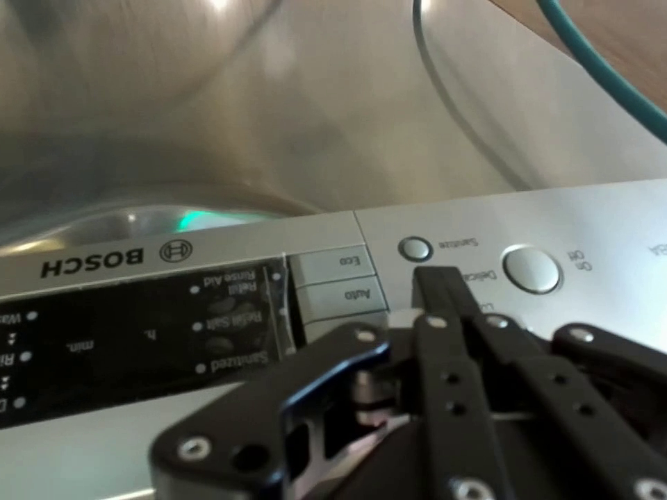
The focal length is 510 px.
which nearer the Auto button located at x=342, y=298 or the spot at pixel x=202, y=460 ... The spot at pixel x=202, y=460
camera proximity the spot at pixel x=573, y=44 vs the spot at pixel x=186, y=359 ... The spot at pixel x=186, y=359
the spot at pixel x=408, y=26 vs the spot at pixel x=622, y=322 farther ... The spot at pixel x=408, y=26
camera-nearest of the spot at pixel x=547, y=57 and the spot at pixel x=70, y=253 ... The spot at pixel x=70, y=253
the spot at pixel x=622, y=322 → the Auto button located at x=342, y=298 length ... 9.7cm
